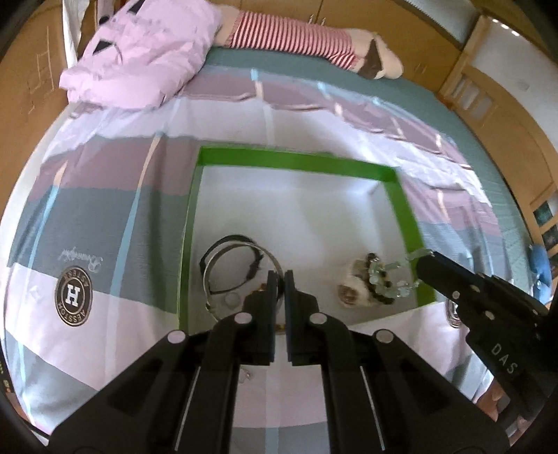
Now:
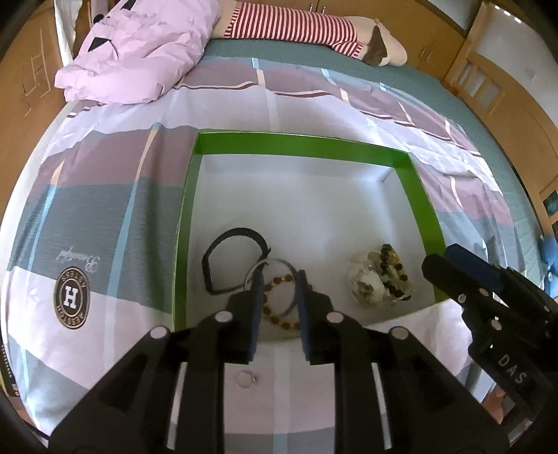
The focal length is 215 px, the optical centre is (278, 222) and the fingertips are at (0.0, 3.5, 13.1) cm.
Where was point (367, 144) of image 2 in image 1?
[357, 160]
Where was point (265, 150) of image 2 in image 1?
[261, 164]
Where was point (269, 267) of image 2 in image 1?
[261, 272]
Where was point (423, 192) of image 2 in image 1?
[408, 205]
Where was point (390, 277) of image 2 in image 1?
[375, 283]
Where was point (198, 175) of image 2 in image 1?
[199, 186]
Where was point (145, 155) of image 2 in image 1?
[148, 163]
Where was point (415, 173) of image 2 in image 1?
[402, 187]
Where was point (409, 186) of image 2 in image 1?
[396, 199]
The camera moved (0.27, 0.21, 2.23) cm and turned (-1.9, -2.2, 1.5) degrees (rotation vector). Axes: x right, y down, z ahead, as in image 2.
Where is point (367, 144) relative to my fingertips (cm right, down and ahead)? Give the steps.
Same point in image 1: (357, 160)
Lens distortion: too large to triangulate
Depth by eye: about 24.1 cm
Right of the camera: about 11.2 cm
Down from the camera: about -9.8 cm
From the fingertips = (right, down, depth) - fingertips = (11.2, -9.8, 24.1) - (0.0, 3.5, 13.1) = (11.2, -13.3, 11.0) cm
If I closed now, would that point be between the fingertips? no
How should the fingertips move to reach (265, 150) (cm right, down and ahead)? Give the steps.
Same point in image 1: (261, 164)
Lens distortion: small
Without the rotation = (261, 164) rotated by (1.9, 2.2, -1.5) degrees = (268, 157)
Shift in y = 157 - 150 = 7 px, too small to triangulate
Depth by eye: about 24.2 cm
Right of the camera: about -1.6 cm
Down from the camera: about -8.4 cm
From the fingertips = (right, down, depth) - fingertips = (-1.6, -8.4, 24.2) - (0.0, 3.5, 13.1) = (-1.6, -11.9, 11.1) cm
If I closed now, would that point be between the fingertips? no
